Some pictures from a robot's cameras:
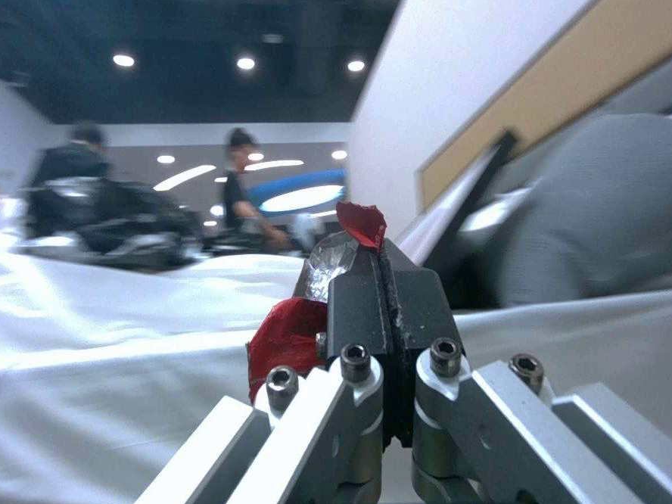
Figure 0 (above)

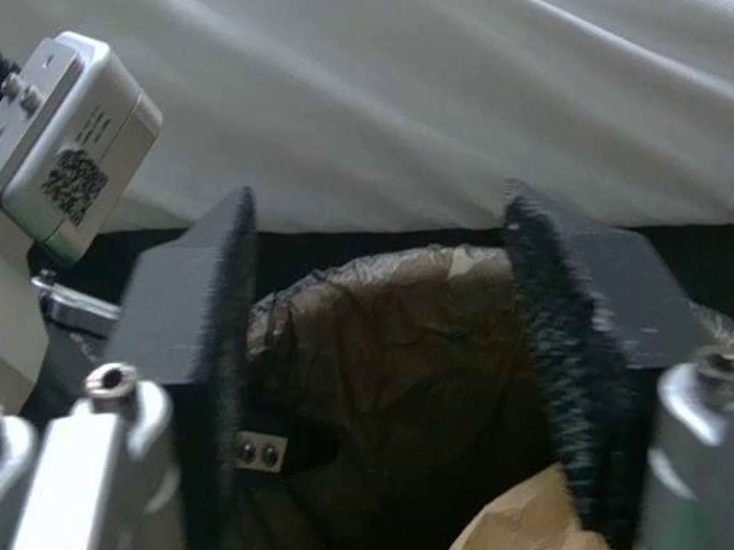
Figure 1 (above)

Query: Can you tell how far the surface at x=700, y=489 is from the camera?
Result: 8.2 cm
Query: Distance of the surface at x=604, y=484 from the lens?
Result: 9.3 cm
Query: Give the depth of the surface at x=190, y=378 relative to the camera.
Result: 8.5 cm
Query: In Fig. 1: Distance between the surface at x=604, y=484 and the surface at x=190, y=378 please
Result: 5.4 cm
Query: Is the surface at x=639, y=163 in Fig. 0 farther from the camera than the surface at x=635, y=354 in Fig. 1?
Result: yes
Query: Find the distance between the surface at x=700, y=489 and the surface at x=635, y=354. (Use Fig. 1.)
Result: 1.4 cm
